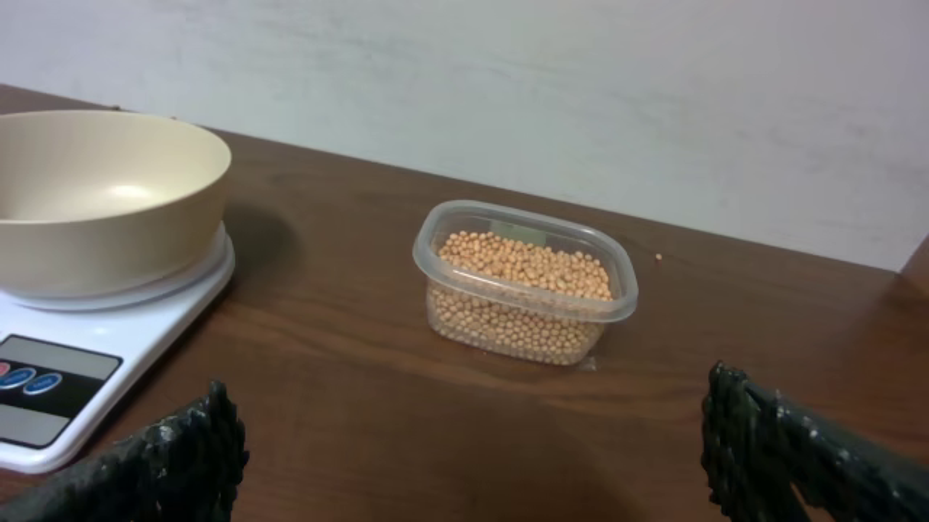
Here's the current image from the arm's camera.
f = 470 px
Is the tub located at (434, 276) right of the gripper or left of it? Reply in plain English. The answer is left.
Along the gripper's pointing direction, how far is the fingertip plane from the tub located at (434, 276)? Reply in plain English. That'd be 20.3 centimeters.
